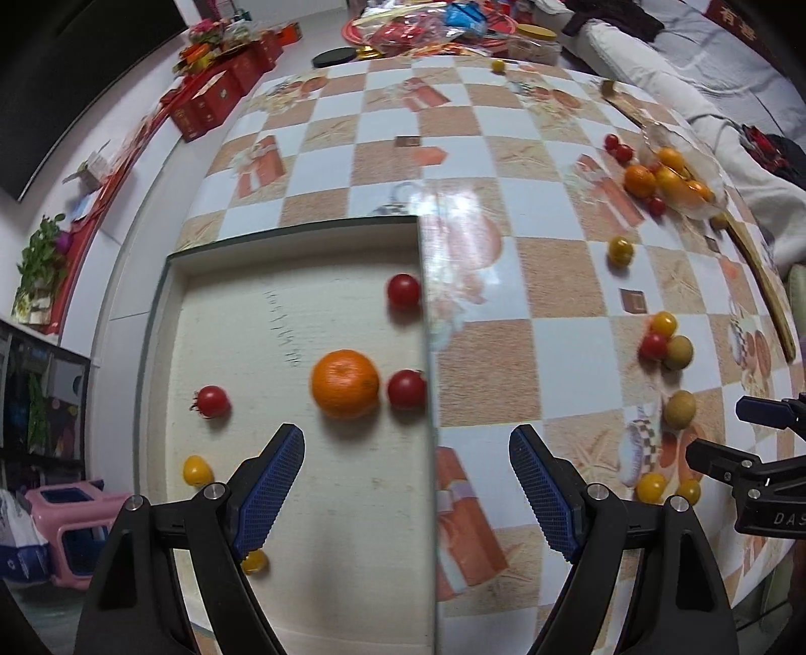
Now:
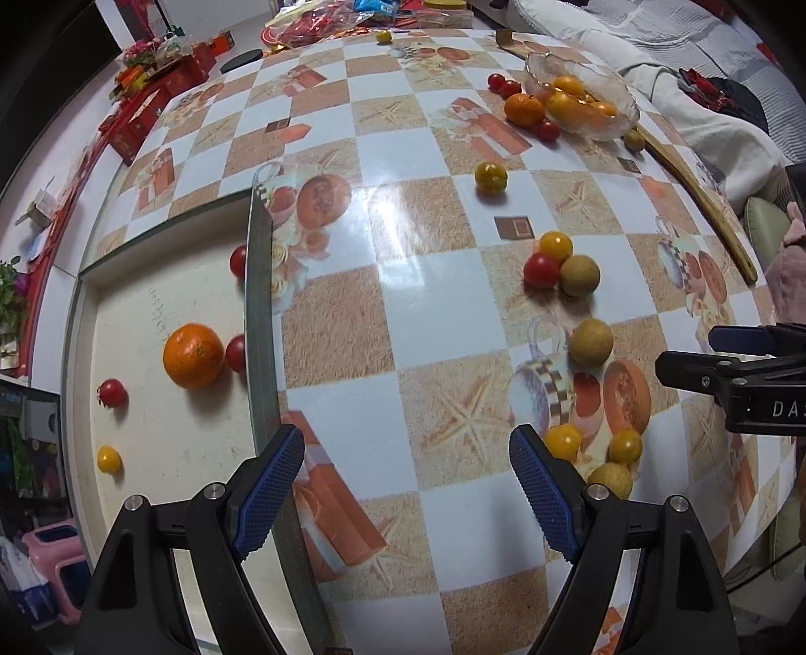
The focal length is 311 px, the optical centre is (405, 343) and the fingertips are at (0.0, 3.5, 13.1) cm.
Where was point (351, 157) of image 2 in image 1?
[497, 200]
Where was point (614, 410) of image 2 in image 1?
[683, 463]
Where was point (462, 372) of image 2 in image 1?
[590, 425]
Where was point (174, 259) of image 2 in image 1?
[300, 265]
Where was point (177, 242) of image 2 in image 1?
[307, 248]
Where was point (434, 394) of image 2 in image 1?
[569, 442]
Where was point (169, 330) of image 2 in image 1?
[299, 346]
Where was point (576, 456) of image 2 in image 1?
[658, 499]
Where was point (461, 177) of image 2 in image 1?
[594, 244]
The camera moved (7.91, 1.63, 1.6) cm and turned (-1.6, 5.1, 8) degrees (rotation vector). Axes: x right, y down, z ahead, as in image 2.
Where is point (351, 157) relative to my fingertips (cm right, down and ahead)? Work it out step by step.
Same point in image 1: (497, 200)
Lens distortion: too large to triangulate
Depth: about 21.1 cm
Right of the camera: about -4.3 cm
Down from the camera: about -14.6 cm
Offset = (right, down, depth) - fingertips = (-4.3, -14.6, 21.1) - (0.0, 3.5, 13.1) = (-4.3, -18.1, 8.0) cm
Would closing now pinch that exact spot? no
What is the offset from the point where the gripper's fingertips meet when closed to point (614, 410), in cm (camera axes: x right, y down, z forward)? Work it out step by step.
Same point in image 1: (683, 463)
Lens distortion: too large to triangulate
Depth: about 15.6 cm
Right of the camera: about 12.7 cm
Down from the camera: about 4.1 cm
Offset = (right, down, depth) - fingertips = (12.7, 4.1, 15.6) - (0.0, 3.5, 13.1) = (12.7, 0.6, 2.5) cm
Would closing now pinch that exact spot? no
